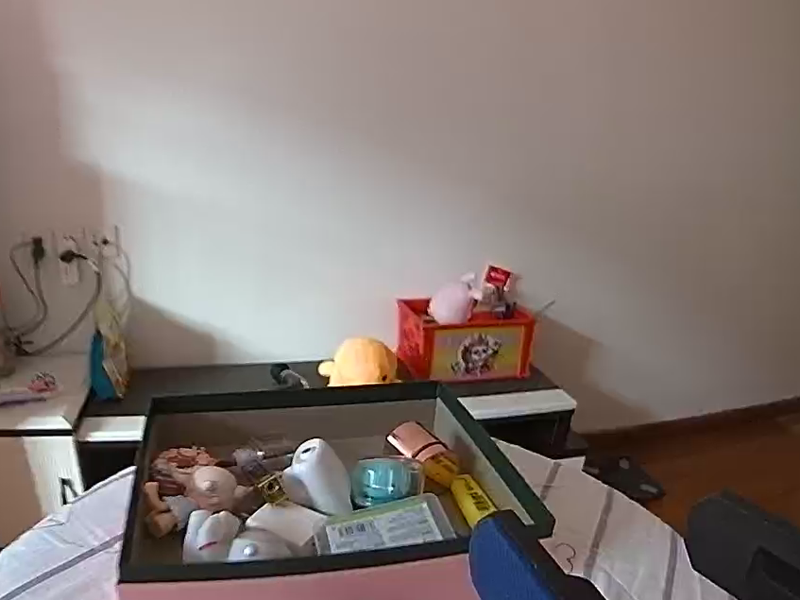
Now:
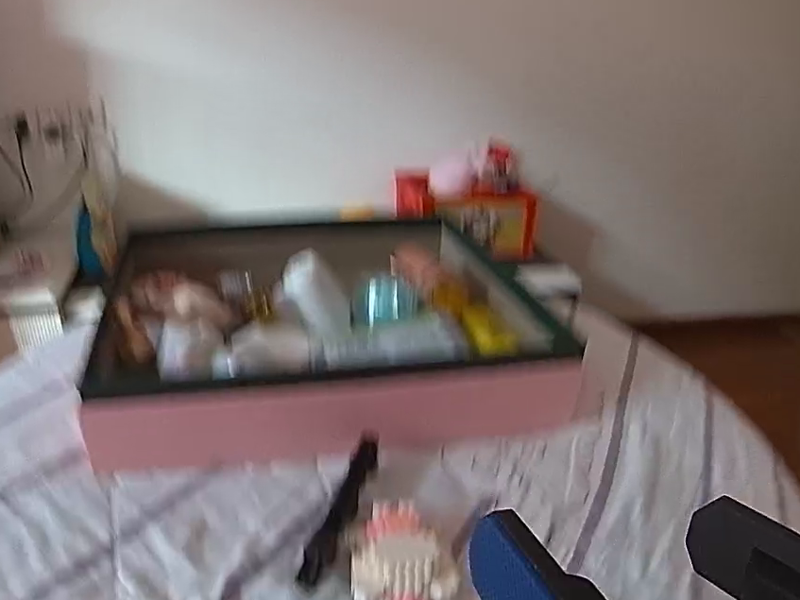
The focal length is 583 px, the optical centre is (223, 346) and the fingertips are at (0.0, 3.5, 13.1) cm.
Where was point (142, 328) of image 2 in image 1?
[166, 503]
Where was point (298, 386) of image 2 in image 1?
[304, 571]
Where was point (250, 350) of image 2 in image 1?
[263, 530]
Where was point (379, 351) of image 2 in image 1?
[375, 533]
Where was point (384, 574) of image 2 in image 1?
out of view
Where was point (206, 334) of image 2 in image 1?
[224, 514]
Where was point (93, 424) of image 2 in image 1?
out of view
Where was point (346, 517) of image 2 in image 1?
out of view
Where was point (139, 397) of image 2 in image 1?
[168, 581]
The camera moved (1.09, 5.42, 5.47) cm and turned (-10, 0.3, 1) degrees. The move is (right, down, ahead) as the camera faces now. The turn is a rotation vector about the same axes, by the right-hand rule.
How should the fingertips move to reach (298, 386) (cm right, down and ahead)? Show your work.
Match in image 1: (304, 571)
Lens distortion: too large to triangulate
Depth ≈ 28.4 cm
Right of the camera = (x − centre x) × depth ÷ focal length = (298 − 223) × 28.4 ÷ 583 = 3.7 cm
Down from the camera = (y − centre y) × depth ÷ focal length = (386 − 346) × 28.4 ÷ 583 = 1.9 cm
Offset = (right, down, depth) − fingertips = (3.7, 1.9, 28.4) − (0.0, 3.5, 13.1) = (3.7, -1.6, 15.3) cm
Between the fingers? no
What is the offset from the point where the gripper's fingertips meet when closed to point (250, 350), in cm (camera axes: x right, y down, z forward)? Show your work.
Match in image 1: (263, 530)
Lens distortion: too large to triangulate
Depth ≈ 32.6 cm
Right of the camera = (x − centre x) × depth ÷ focal length = (250 − 223) × 32.6 ÷ 583 = 1.5 cm
Down from the camera = (y − centre y) × depth ÷ focal length = (350 − 346) × 32.6 ÷ 583 = 0.2 cm
Offset = (right, down, depth) − fingertips = (1.5, 0.2, 32.6) − (0.0, 3.5, 13.1) = (1.5, -3.3, 19.5) cm
Between the fingers? no
